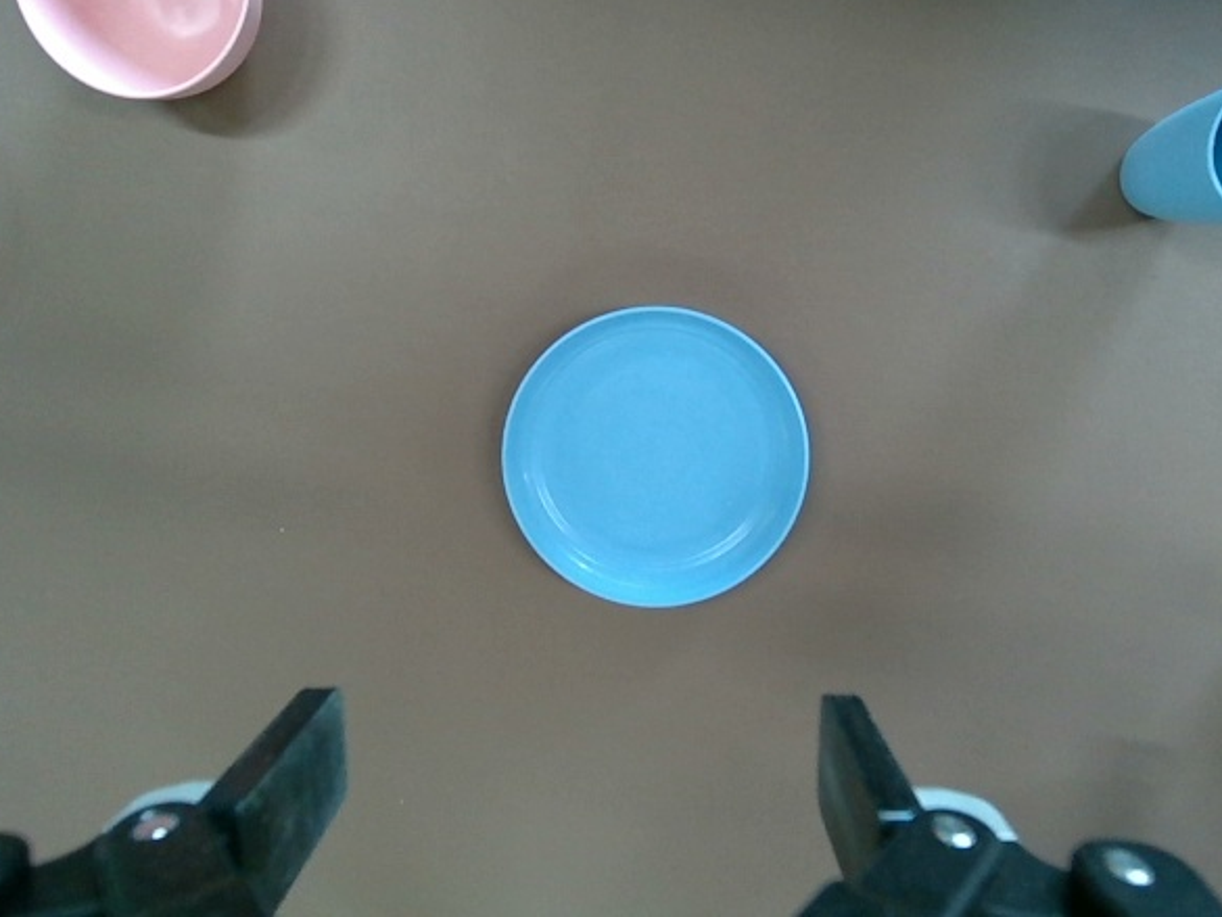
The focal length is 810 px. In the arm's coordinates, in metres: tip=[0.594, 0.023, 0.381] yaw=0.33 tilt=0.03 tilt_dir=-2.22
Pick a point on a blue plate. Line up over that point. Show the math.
Blue plate: pixel (659, 435)
Going straight down, the gripper lands at: (636, 432)
Error right in the picture ≈ 0.016 m
Error up in the picture ≈ -0.002 m
Picture right, in the arm's axes = (cos(yaw), sin(yaw)) = (cos(0.33), sin(0.33)) = (0.946, 0.324)
Picture up, in the arm's axes = (-sin(yaw), cos(yaw)) = (-0.324, 0.946)
Move = error right × picture right + error up × picture up = 0.016 × (0.946, 0.324) + (-0.002) × (-0.324, 0.946) = (0.016, 0.003) m
Target = tip + move = (0.594, 0.023) + (0.016, 0.003) = (0.610, 0.026) m
Length of the move = √(0.016² + 0.003²) = 0.016 m
Lined up before moving (within 0.02 m)? 0.016 < 0.02, so yes
